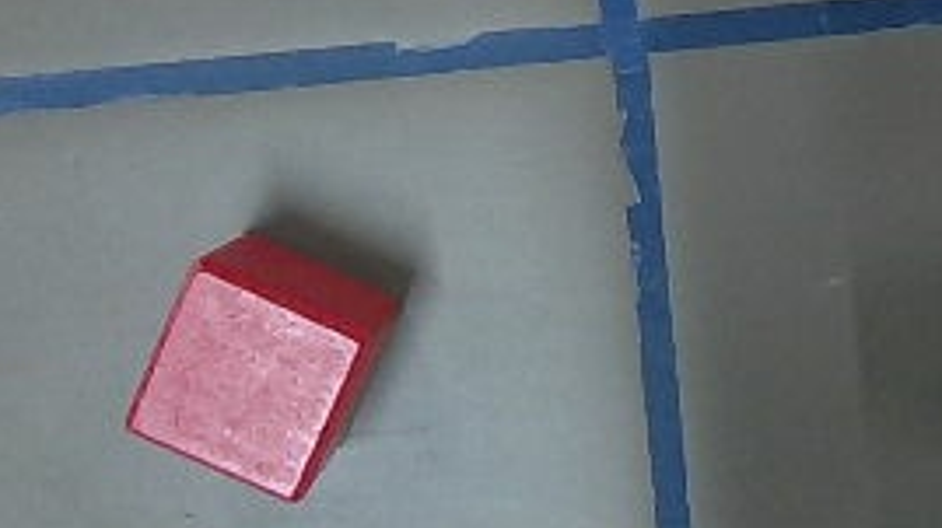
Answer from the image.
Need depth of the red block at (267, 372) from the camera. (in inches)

16.1 in from the camera.

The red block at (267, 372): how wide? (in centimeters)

Best guess: 5.1 cm.

